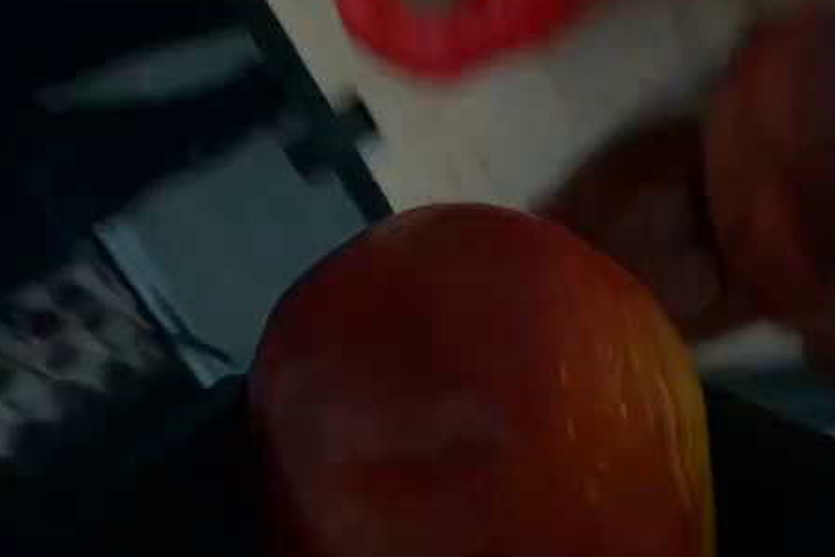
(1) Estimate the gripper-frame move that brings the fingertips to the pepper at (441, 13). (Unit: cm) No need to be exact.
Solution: 0 to the left; 7 up; 9 forward
